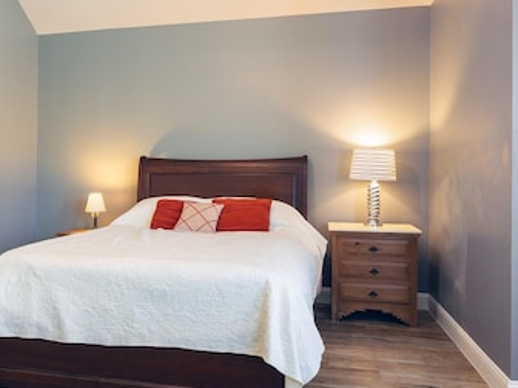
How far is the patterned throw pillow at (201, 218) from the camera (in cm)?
342.4
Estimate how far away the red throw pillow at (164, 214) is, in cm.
351.7
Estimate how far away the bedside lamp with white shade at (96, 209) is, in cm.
410.4
